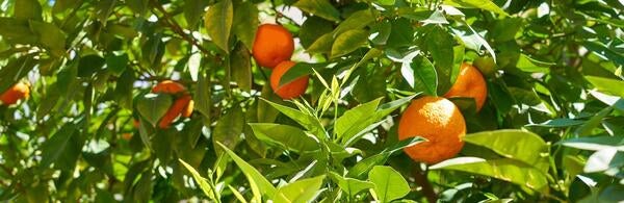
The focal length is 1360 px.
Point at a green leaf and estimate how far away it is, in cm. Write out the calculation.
Position in the image: (499, 171)
Opposite edges: (430, 167), (547, 180)
Size in the image = sqrt((547 - 430)^2 + (180 - 167)^2) = 118 px
Actual size: about 10.5 cm
Distance = focal length * actual size / size in the image = 1360 * 10.5 / 118 = 121.0 cm
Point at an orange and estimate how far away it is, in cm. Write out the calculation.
Position in the image: (433, 129)
Opposite edges: (417, 99), (447, 158)
Size in the image = sqrt((447 - 417)^2 + (158 - 99)^2) = 66 px
Actual size: about 7.4 cm
Distance = focal length * actual size / size in the image = 1360 * 7.4 / 66 = 152.5 cm
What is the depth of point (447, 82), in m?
1.617
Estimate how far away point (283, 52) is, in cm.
176.7
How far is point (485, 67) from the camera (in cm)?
170.0
